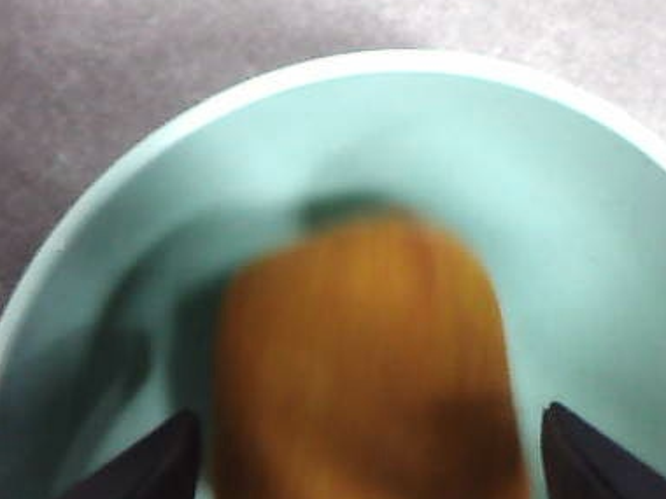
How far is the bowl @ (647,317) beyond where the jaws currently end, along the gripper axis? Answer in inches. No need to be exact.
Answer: 1 inch
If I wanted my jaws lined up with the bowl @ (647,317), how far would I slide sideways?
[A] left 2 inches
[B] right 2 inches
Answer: B
